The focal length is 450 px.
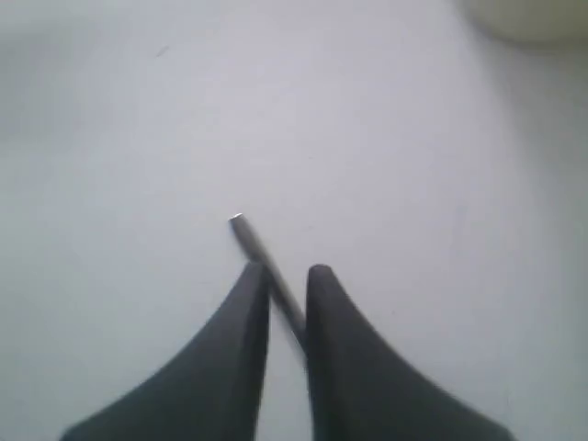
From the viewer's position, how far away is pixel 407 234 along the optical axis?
0.916ft

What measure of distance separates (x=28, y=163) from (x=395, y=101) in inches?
9.28

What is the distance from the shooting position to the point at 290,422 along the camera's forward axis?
24.7cm

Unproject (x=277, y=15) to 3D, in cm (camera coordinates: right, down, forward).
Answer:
(-1.1, -12.9, 31.8)

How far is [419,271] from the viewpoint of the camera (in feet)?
0.898

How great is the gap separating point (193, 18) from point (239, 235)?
15.6 cm

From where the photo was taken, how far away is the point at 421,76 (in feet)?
1.017

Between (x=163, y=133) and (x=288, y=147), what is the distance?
8.0 cm

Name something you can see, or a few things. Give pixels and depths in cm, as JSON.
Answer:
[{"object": "knife handle", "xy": [250, 238], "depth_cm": 27.3}]

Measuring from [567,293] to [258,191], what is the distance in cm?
19.6

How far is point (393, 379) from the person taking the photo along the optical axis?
0.074 meters

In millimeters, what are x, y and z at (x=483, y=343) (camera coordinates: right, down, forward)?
(111, 83, 265)

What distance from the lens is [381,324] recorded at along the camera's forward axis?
26.4cm

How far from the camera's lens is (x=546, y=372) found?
10.34 inches

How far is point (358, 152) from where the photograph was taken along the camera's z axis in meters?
0.292
